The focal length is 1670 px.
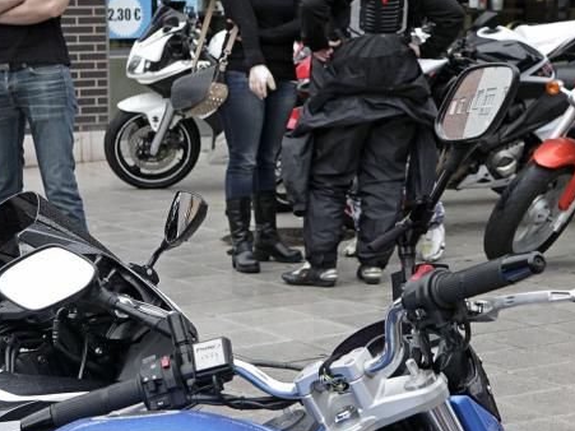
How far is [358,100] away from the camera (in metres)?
7.82

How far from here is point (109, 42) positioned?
13.3 metres

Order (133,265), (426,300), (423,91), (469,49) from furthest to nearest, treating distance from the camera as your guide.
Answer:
(469,49) → (423,91) → (133,265) → (426,300)

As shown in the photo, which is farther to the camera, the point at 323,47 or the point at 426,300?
the point at 323,47

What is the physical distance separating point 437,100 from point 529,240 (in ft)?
4.93

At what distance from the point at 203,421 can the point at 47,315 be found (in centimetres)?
117

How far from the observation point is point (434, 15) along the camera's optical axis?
26.2 feet

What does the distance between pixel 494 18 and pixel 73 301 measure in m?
8.22

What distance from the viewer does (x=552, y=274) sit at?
28.1ft

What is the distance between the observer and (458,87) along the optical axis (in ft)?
9.67

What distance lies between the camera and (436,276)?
7.17ft

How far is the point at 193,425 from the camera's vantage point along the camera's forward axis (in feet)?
6.82

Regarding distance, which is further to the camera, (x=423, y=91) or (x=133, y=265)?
(x=423, y=91)

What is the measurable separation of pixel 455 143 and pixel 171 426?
1016mm

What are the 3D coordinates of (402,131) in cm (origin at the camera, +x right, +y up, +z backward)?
(55, 40, -793)

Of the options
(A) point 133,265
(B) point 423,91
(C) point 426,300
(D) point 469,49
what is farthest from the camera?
(D) point 469,49

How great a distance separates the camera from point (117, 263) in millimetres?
3075

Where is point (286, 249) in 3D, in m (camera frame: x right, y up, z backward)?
(-0.01, -0.18, -8.72)

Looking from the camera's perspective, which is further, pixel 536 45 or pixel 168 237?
pixel 536 45

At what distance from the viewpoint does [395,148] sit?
793 centimetres

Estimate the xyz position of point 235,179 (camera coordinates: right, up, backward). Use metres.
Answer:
(-0.27, 0.19, -8.53)

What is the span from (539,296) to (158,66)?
9.09 metres

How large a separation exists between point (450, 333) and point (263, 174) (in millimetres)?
6456
